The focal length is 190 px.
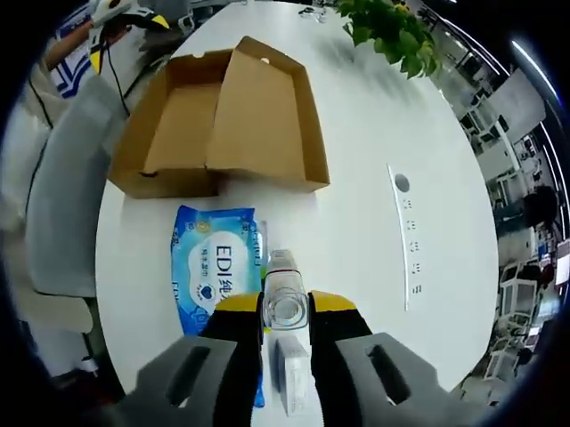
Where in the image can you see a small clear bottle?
[286, 298]

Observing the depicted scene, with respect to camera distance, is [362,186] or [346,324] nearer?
[346,324]

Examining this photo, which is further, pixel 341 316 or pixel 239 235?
pixel 239 235

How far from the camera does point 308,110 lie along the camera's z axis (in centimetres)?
29.6

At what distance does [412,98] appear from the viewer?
456mm

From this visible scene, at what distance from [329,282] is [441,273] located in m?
0.275

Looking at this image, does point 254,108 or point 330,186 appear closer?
point 254,108

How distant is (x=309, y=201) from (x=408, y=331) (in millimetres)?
314

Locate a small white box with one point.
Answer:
(291, 373)

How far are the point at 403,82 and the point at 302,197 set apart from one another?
2.177 ft

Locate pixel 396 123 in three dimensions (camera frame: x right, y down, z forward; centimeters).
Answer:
(28.6, -22.4, 38.3)

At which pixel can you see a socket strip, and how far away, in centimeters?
(410, 236), 29.5 centimeters

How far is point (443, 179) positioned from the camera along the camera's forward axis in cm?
36.0

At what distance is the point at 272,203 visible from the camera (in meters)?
0.275

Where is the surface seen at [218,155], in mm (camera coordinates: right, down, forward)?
(-76, -62, 197)

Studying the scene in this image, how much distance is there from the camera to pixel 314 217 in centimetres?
27.8

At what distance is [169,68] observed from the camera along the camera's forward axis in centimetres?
26.0

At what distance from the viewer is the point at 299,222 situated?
273 millimetres

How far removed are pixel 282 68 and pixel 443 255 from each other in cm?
54.5

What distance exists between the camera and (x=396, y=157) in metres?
0.344
